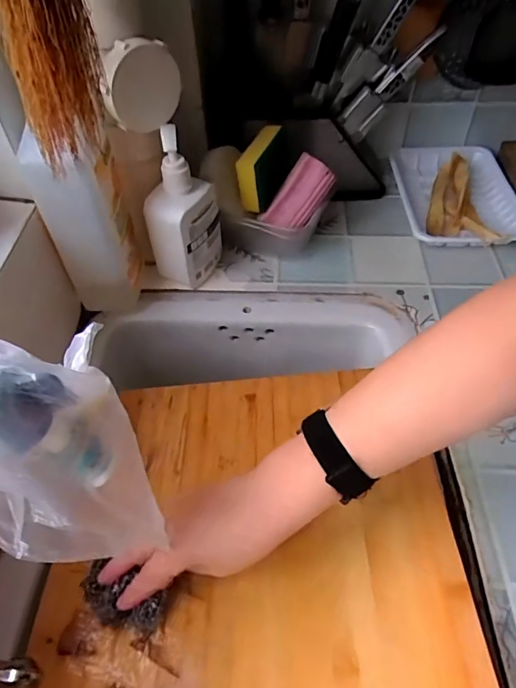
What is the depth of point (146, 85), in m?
0.463
